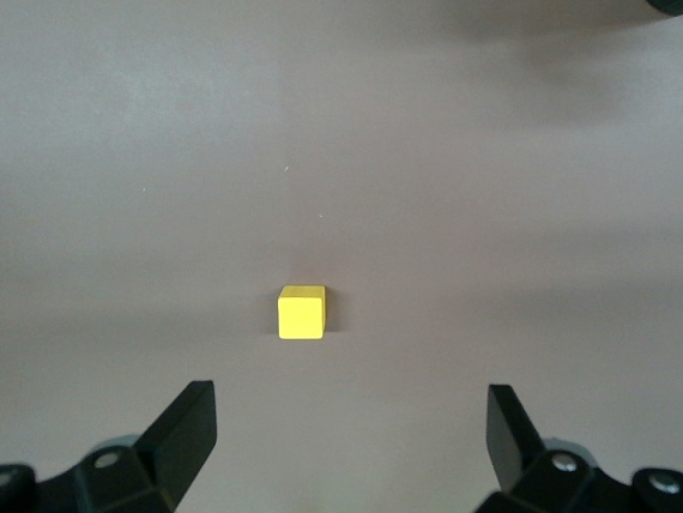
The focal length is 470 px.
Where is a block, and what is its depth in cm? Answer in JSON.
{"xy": [302, 302], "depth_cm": 52.5}
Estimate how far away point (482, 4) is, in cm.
50.7
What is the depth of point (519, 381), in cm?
59.3
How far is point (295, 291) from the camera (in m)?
0.548
